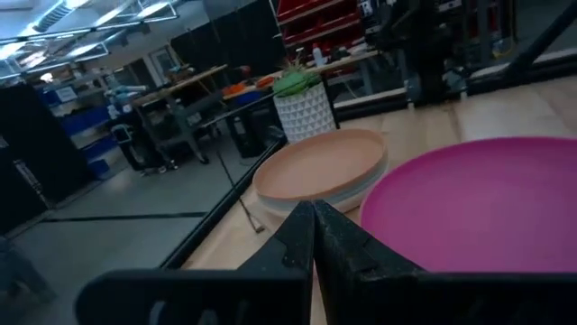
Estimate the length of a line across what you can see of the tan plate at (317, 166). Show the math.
Actual span ≈ 17.9 cm
Edge pixels: (255, 188), (384, 145)
Span in the image = √((384 - 255)² + (188 - 145)²) = 136 px
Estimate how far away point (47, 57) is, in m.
4.260
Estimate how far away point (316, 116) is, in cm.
66.4
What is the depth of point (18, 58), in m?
4.074
